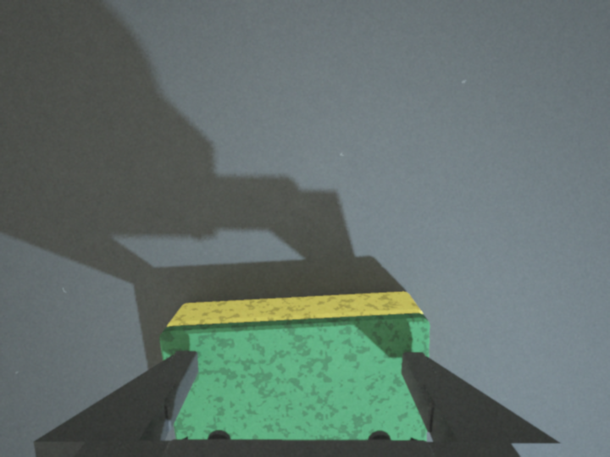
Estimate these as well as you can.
How far should the hand move laterally to line up with the spot at (146, 149)? Report lengths in centimetres. Format: JSON Use signs: + is right. -> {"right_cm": -6.0}
How far should the hand move laterally to line up with the spot at (260, 216)? Report lengths in centimetres. Format: JSON Count right as positive. -> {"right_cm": -1.6}
What vertical jog, in the end effector's frame, puts the fingertips in line with the spot at (260, 216)? Report lengths in centimetres. Format: JSON Positive means up. -> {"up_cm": 4.7}
Distance between end-effector fingertips and the sponge at (300, 366)? Report lengths in centimetres. Format: JSON -> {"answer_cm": 0.8}
gripper axis vs the spot at (296, 419): inside 3.9 cm? Format: JSON -> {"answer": true}
Say whether I should move up or down, in my camera's view, to point at the spot at (146, 149). Format: JSON -> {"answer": "up"}
how far in front of the tool tip is the spot at (296, 419), along the approach
Report lengths in centimetres. Format: JSON -> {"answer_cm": 0.6}
